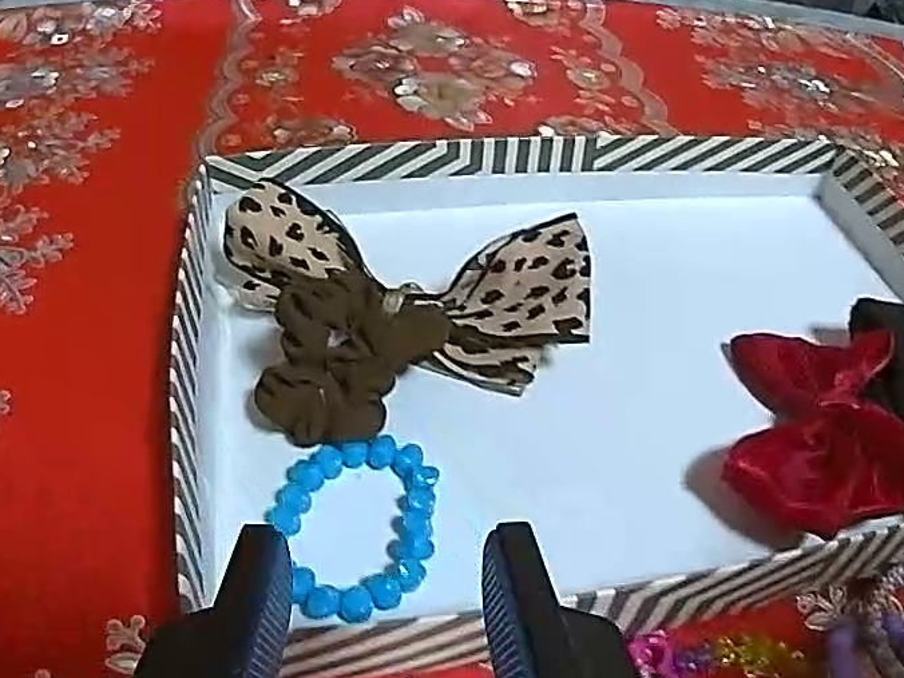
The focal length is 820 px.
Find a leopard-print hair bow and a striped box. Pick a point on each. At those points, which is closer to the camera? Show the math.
Leopard-print hair bow: pixel (348, 334), depth ≈ 27.7 cm
Striped box: pixel (868, 214), depth ≈ 36.6 cm
Compare the depths: 27.7 < 36.6
Closer: leopard-print hair bow
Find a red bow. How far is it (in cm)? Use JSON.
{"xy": [845, 462], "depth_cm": 24.8}
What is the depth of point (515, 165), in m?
0.371
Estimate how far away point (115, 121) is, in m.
0.454
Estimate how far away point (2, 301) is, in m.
0.336
